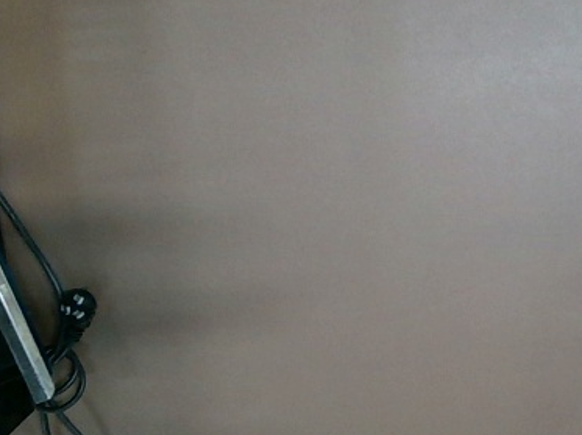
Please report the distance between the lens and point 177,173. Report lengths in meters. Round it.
0.61m

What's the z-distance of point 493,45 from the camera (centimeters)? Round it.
56cm

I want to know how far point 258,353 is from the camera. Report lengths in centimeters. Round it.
63cm

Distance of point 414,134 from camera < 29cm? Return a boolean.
false

